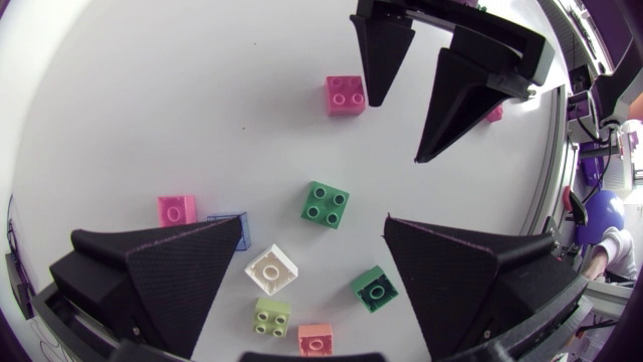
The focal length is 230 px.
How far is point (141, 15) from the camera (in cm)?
20.6
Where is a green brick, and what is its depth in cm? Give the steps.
Pixel: (326, 204)
Opposite edges: (306, 199), (344, 211)
Apparent size = sqrt((344 - 306)^2 + (211 - 199)^2) = 40 px
Actual size ≈ 3.2 cm
Distance from the camera = focal length * actual size / apparent size = 230 * 3.2 / 40 = 18.4 cm
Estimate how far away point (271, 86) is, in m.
0.202
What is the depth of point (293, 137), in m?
0.199
